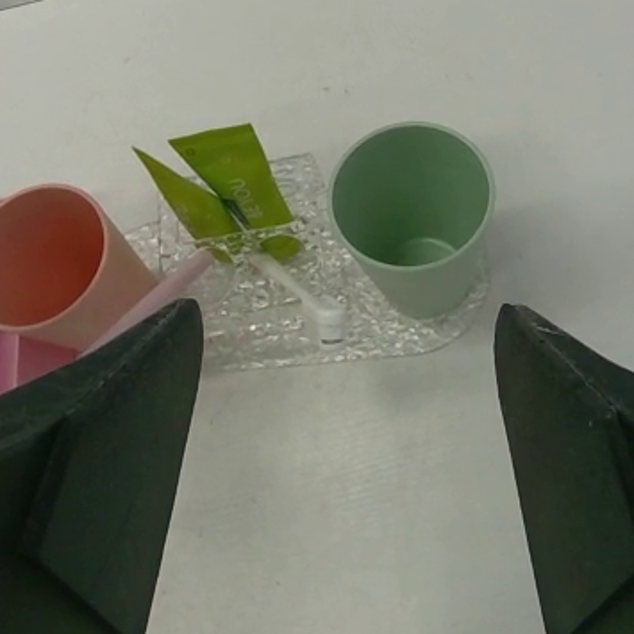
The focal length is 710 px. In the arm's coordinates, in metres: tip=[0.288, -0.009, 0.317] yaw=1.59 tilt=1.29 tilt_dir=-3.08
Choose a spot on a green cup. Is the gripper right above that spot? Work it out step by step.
Green cup: pixel (415, 215)
Going straight down, the gripper lands at: (430, 468)
Gap right in the picture ≈ 0.000 m
Gap up in the picture ≈ 0.155 m
Picture right, in the arm's axes = (cos(yaw), sin(yaw)) = (cos(1.59), sin(1.59)) = (-0.019, 1.000)
Picture up, in the arm's axes = (-sin(yaw), cos(yaw)) = (-1.000, -0.019)
Move = gap right × picture right + gap up × picture up = 0.000 × (-0.019, 1.000) + 0.155 × (-1.000, -0.019) = (-0.155, -0.003) m
New position = tip + move = (0.288, -0.009) + (-0.155, -0.003) = (0.133, -0.012) m
Length of the move = √((-0.155)² + (-0.003)²) = 0.155 m
Lined up (within 0.02 m)? 0.155 ≥ 0.02, so no
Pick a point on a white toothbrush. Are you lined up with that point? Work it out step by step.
White toothbrush: pixel (293, 291)
Going straight down, the gripper lands at: (430, 468)
Gap right in the picture ≈ -0.088 m
Gap up in the picture ≈ 0.117 m
Picture right, in the arm's axes = (cos(yaw), sin(yaw)) = (cos(1.59), sin(1.59)) = (-0.019, 1.000)
Picture up, in the arm's axes = (-sin(yaw), cos(yaw)) = (-1.000, -0.019)
Move = gap right × picture right + gap up × picture up = -0.088 × (-0.019, 1.000) + 0.117 × (-1.000, -0.019) = (-0.115, -0.090) m
New position = tip + move = (0.288, -0.009) + (-0.115, -0.090) = (0.173, -0.099) m
Length of the move = √((-0.115)² + (-0.090)²) = 0.146 m
Lined up (within 0.02 m)? 0.146 ≥ 0.02, so no
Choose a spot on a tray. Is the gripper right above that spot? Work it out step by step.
Tray: pixel (240, 336)
Going straight down, the gripper lands at: (430, 468)
Gap right in the picture ≈ -0.126 m
Gap up in the picture ≈ 0.088 m
Picture right, in the arm's axes = (cos(yaw), sin(yaw)) = (cos(1.59), sin(1.59)) = (-0.019, 1.000)
Picture up, in the arm's axes = (-sin(yaw), cos(yaw)) = (-1.000, -0.019)
Move = gap right × picture right + gap up × picture up = -0.126 × (-0.019, 1.000) + 0.088 × (-1.000, -0.019) = (-0.086, -0.128) m
New position = tip + move = (0.288, -0.009) + (-0.086, -0.128) = (0.202, -0.137) m
Length of the move = √((-0.086)² + (-0.128)²) = 0.154 m
Lined up (within 0.02 m)? 0.154 ≥ 0.02, so no
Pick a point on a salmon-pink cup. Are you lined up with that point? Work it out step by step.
Salmon-pink cup: pixel (50, 265)
Going straight down, the gripper lands at: (430, 468)
Gap right in the picture ≈ -0.232 m
Gap up in the picture ≈ 0.119 m
Picture right, in the arm's axes = (cos(yaw), sin(yaw)) = (cos(1.59), sin(1.59)) = (-0.019, 1.000)
Picture up, in the arm's axes = (-sin(yaw), cos(yaw)) = (-1.000, -0.019)
Move = gap right × picture right + gap up × picture up = -0.232 × (-0.019, 1.000) + 0.119 × (-1.000, -0.019) = (-0.115, -0.234) m
New position = tip + move = (0.288, -0.009) + (-0.115, -0.234) = (0.173, -0.243) m
Length of the move = √((-0.115)² + (-0.234)²) = 0.261 m
Lined up (within 0.02 m)? 0.261 ≥ 0.02, so no
